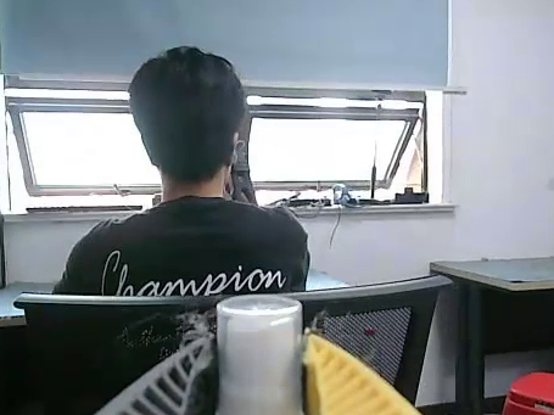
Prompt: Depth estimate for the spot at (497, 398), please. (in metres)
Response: 1.999 m

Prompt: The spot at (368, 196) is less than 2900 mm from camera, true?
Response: Yes

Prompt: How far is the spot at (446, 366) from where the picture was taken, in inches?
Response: 82.3 in

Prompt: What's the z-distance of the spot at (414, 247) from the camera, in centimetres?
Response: 200.4 cm

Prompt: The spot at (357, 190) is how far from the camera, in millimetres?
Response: 2022 mm

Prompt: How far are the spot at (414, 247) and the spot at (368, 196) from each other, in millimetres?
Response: 252 mm

